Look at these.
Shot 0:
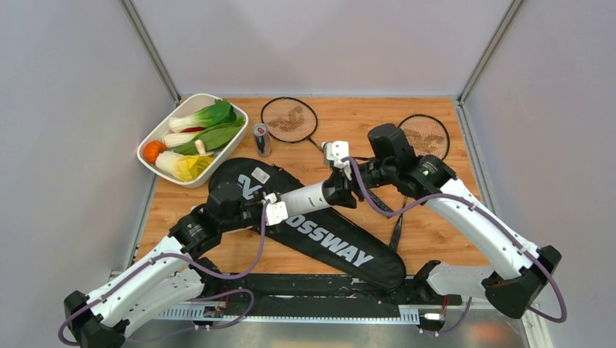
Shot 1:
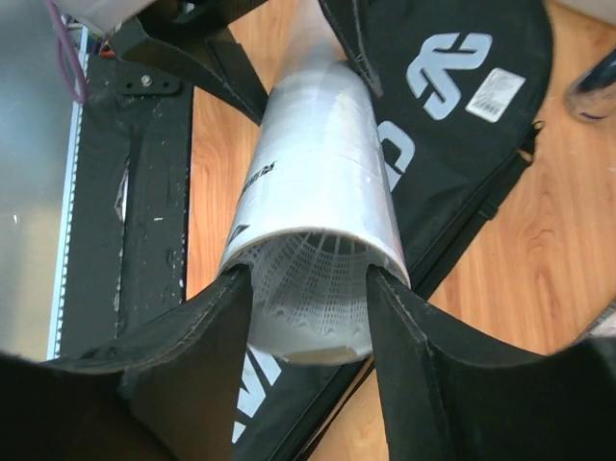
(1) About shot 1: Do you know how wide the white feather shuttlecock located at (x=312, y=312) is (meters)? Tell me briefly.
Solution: Around 0.057 m, I'd say.
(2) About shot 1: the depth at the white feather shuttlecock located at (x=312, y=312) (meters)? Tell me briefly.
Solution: 0.162 m.
